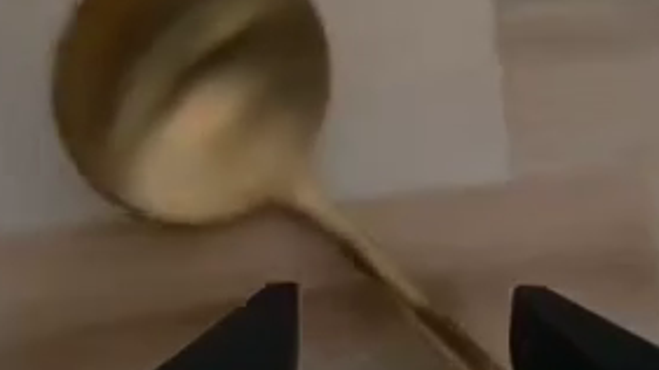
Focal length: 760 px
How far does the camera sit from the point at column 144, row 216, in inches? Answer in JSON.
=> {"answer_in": 4.2}
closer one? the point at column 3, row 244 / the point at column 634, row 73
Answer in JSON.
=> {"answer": "point at column 3, row 244"}
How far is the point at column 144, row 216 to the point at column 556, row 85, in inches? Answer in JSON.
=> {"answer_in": 2.8}
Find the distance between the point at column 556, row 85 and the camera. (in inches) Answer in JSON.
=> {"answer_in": 5.1}
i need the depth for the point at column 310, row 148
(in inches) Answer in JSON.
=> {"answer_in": 4.4}
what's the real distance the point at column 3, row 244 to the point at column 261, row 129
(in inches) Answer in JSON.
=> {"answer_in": 1.6}
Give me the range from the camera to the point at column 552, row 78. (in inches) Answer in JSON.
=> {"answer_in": 5.1}
